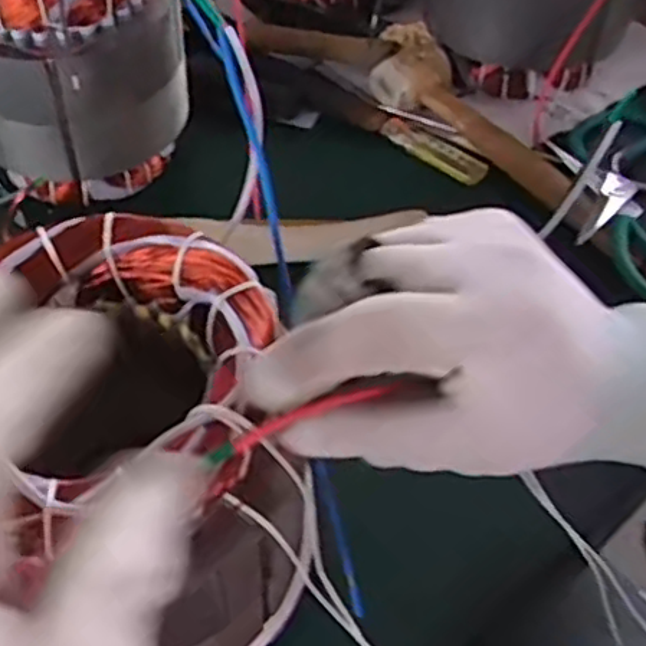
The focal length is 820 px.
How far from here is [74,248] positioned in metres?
0.310

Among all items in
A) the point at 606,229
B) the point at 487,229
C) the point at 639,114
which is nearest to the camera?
the point at 487,229

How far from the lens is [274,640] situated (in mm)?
379

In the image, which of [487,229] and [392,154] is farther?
[392,154]

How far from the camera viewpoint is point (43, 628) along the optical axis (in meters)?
0.180

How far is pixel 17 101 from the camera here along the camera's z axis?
0.503m

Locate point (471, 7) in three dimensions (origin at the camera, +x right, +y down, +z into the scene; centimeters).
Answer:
(11.8, -25.5, 66.4)

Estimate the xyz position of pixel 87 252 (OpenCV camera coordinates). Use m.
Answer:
(-0.092, -0.028, 0.312)

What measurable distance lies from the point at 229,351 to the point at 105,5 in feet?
0.988

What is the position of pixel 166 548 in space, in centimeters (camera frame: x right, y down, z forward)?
(-3.8, 5.4, 19.8)

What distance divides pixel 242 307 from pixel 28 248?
8.9 centimetres

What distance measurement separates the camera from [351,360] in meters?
0.246

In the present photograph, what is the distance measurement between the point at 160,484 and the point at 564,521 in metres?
0.296

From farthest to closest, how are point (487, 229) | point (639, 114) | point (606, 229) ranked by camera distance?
point (639, 114) → point (606, 229) → point (487, 229)

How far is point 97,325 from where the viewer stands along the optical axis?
20.3 cm

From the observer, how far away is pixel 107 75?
513 mm

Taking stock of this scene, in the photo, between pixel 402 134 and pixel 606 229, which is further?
pixel 402 134

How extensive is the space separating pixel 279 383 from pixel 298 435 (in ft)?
0.095

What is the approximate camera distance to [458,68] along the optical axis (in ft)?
2.236

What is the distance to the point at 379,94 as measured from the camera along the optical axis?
66.1 centimetres

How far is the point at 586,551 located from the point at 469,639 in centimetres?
10.6

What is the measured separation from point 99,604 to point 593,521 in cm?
30.9
